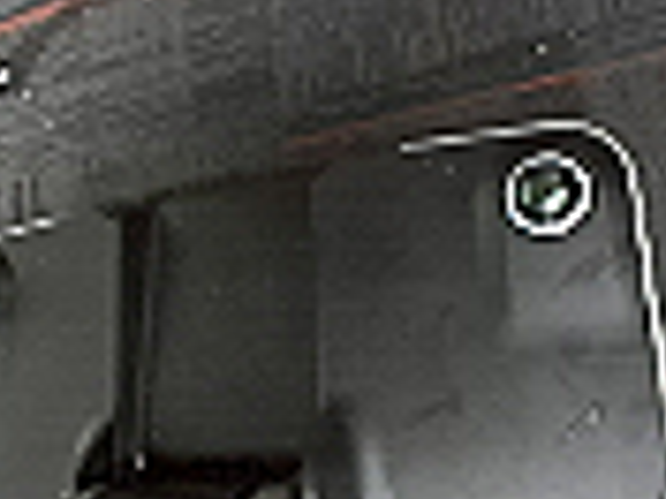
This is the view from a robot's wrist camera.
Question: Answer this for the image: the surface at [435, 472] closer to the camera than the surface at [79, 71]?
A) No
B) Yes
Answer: B

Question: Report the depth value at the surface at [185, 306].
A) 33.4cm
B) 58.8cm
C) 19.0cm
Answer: B

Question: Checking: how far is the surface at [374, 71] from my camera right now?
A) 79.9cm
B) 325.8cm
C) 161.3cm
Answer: A

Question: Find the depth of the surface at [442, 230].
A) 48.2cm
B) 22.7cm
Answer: A

